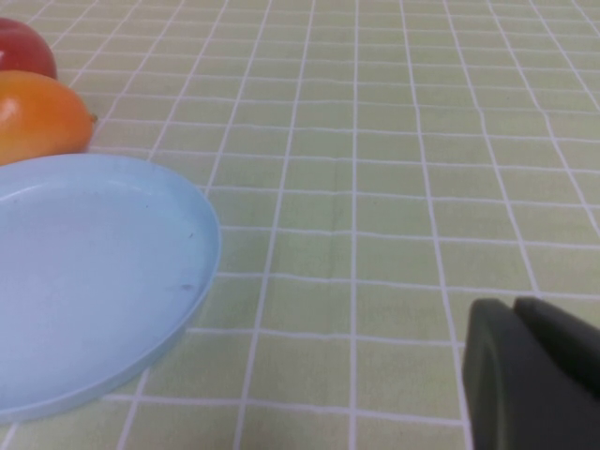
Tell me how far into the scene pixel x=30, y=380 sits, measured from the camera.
0.268 metres.
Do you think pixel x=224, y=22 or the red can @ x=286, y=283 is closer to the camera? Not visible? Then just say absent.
absent
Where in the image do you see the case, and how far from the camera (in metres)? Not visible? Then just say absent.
absent
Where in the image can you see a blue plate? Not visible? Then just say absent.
x=84, y=272
